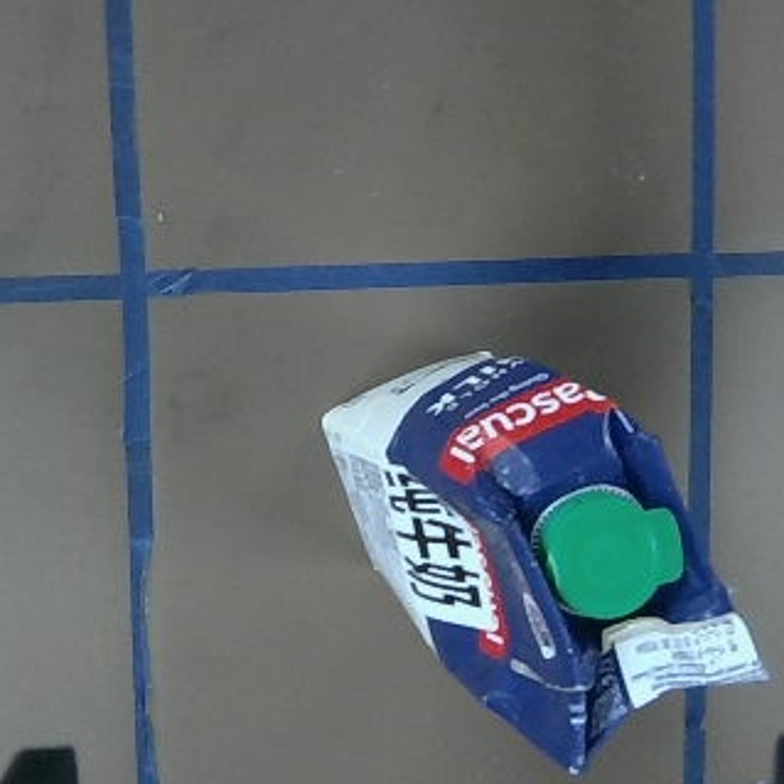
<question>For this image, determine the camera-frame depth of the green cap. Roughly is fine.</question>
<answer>Around 29 cm.</answer>
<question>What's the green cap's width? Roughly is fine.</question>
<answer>That'd be about 3 cm.</answer>
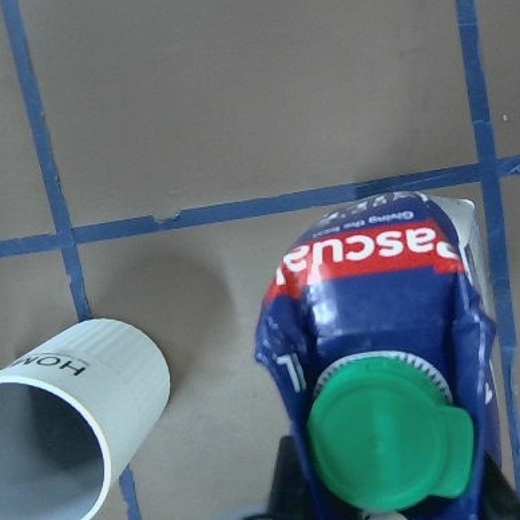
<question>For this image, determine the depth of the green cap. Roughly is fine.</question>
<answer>Around 12 cm.</answer>
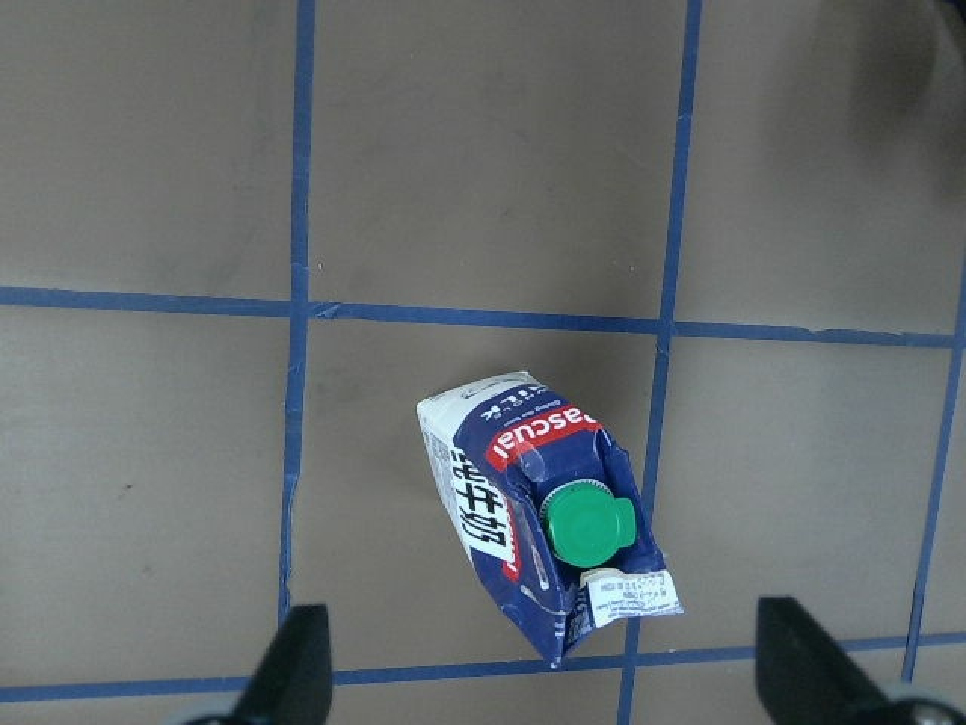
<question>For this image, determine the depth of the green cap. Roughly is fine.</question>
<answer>Around 27 cm.</answer>
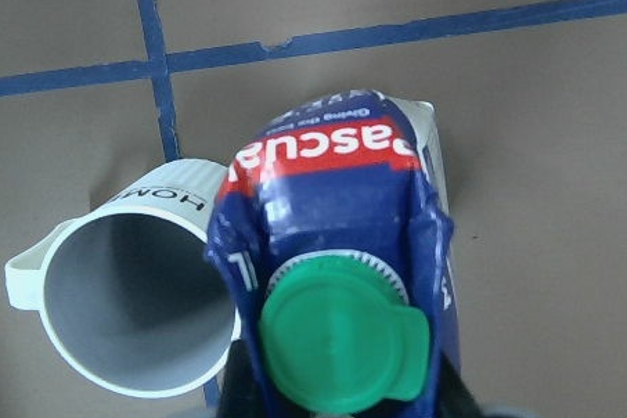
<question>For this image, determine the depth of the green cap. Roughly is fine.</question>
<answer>Around 13 cm.</answer>
